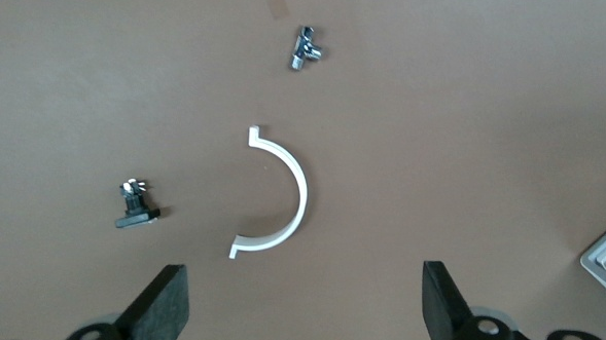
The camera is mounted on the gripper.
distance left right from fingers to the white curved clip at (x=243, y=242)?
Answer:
left 4.7 inches
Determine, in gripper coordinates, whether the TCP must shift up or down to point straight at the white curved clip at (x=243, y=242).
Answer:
down
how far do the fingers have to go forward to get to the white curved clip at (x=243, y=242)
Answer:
15.7 inches
